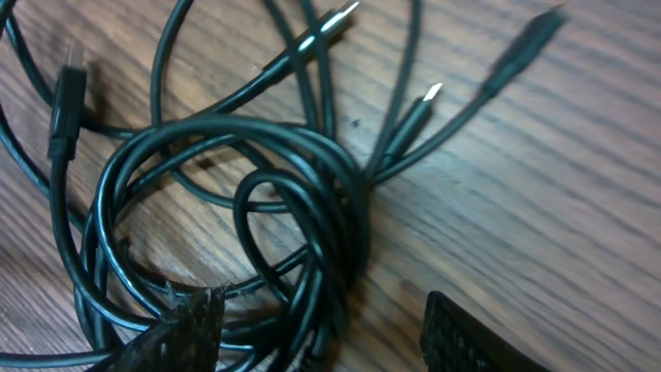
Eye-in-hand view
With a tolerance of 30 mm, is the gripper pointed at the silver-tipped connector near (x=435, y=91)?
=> no
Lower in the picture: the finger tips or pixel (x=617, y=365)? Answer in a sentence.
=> Pixel (x=617, y=365) is lower in the picture.
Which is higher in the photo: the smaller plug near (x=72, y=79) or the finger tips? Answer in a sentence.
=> The smaller plug near (x=72, y=79) is higher in the photo.
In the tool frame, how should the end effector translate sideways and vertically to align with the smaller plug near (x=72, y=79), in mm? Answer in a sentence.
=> You'd move 102 mm left and 54 mm up.
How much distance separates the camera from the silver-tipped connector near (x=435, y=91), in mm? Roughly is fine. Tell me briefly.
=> Maybe 125 mm.
